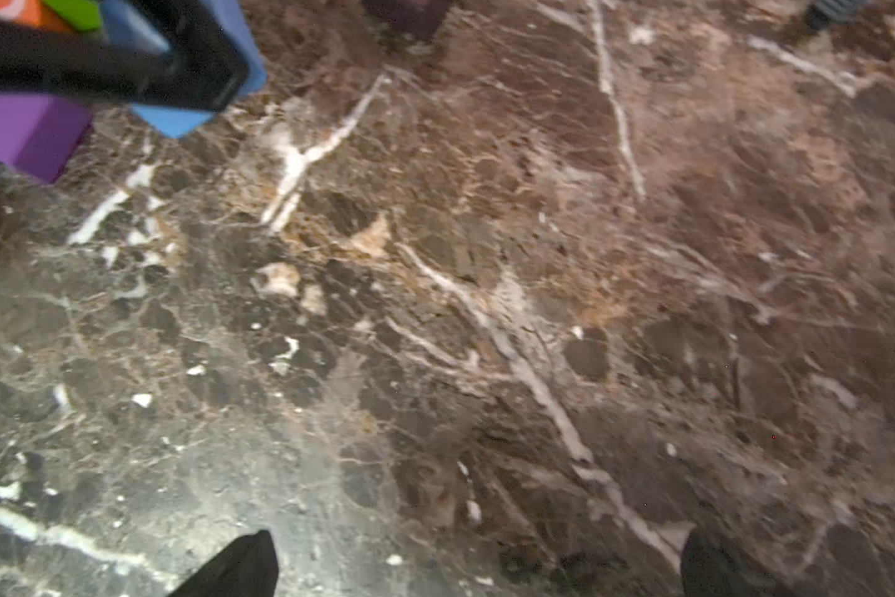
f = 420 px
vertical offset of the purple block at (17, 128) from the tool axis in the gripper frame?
Shift 78 mm up.
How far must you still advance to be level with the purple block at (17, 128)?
94 mm along the approach axis.
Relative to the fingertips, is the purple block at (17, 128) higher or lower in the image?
The purple block at (17, 128) is higher in the image.
